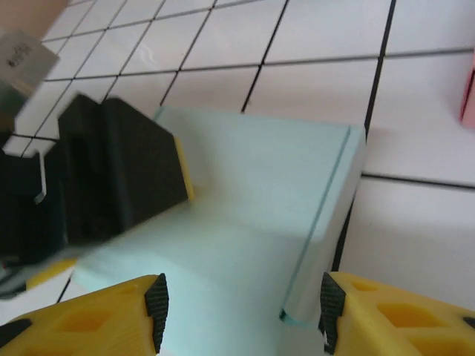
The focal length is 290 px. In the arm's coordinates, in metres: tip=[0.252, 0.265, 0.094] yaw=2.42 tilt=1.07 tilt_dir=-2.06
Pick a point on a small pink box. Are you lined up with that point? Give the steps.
Small pink box: at (467, 113)
Where the gripper would land, going straight down: (281, 308)
Gap right in the picture ≈ 0.107 m
Gap up in the picture ≈ 0.094 m
Picture right, in the arm's axes = (cos(yaw), sin(yaw)) = (cos(2.42), sin(2.42)) = (-0.751, 0.661)
Picture up, in the arm's axes = (-sin(yaw), cos(yaw)) = (-0.661, -0.751)
Move = gap right × picture right + gap up × picture up = 0.107 × (-0.751, 0.661) + 0.094 × (-0.661, -0.751) = (-0.142, 0.000) m
New position = tip + move = (0.252, 0.265) + (-0.142, 0.000) = (0.110, 0.265) m
Distance to move = √((-0.142)² + 0.000²) = 0.142 m
Lined up (within 0.02 m)? 0.142 ≥ 0.02, so no
